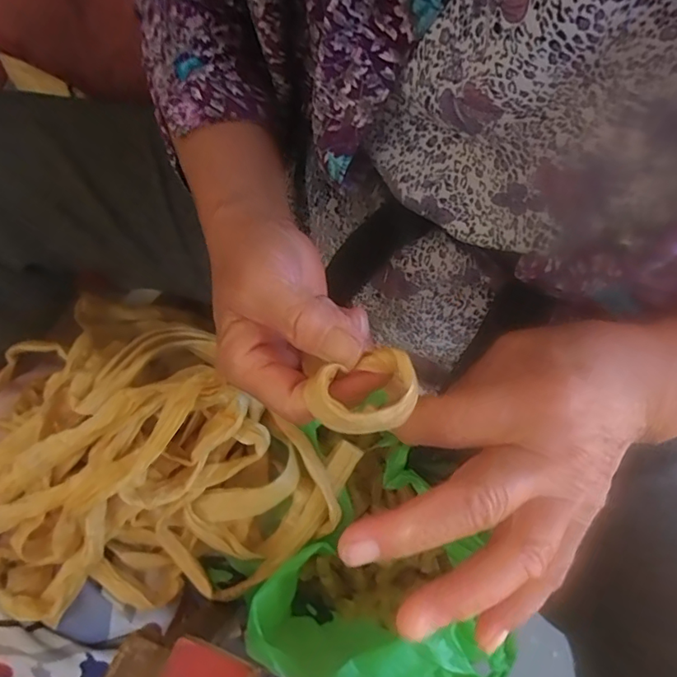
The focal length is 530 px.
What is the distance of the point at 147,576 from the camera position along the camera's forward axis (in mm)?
527

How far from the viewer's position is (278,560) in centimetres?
49.8

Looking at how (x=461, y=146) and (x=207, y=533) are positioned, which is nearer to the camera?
(x=461, y=146)

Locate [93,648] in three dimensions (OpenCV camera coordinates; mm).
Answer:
(-235, 297, 505)

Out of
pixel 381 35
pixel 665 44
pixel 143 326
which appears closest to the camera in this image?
pixel 665 44

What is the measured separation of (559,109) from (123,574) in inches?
20.66

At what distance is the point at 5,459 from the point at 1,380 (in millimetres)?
95

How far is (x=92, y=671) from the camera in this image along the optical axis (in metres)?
0.51

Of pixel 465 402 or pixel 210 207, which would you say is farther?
pixel 210 207

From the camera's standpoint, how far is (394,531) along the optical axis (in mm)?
185

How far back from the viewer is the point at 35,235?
18.13 inches

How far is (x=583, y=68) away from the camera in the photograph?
0.21 m

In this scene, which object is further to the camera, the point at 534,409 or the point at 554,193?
the point at 554,193

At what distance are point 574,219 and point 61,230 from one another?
41.0 cm

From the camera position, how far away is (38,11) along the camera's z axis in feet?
1.55

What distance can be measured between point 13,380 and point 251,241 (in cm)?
46.0

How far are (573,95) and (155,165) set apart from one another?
0.34 m

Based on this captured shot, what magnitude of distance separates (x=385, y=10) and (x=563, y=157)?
107mm

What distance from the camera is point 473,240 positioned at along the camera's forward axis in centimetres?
28.9

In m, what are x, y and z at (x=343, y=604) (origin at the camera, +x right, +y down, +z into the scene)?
(0.005, 0.259, 0.514)

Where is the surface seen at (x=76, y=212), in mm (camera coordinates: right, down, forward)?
(-224, -108, 451)

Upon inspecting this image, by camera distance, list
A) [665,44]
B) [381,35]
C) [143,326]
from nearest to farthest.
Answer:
[665,44] → [381,35] → [143,326]

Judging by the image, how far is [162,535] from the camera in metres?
0.50
